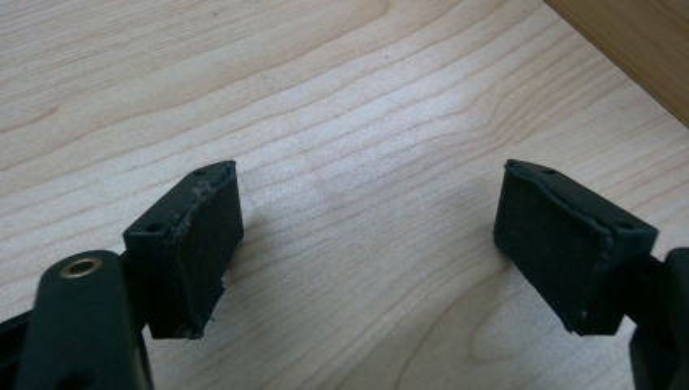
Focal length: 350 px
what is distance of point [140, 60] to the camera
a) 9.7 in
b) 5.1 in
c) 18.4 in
b) 5.1 in
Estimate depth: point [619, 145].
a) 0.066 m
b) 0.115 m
b) 0.115 m
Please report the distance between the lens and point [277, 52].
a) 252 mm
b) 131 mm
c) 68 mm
b) 131 mm
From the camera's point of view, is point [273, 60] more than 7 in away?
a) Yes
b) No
b) No
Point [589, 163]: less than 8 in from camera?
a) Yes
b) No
a) Yes
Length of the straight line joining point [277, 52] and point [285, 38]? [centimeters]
0.8 cm
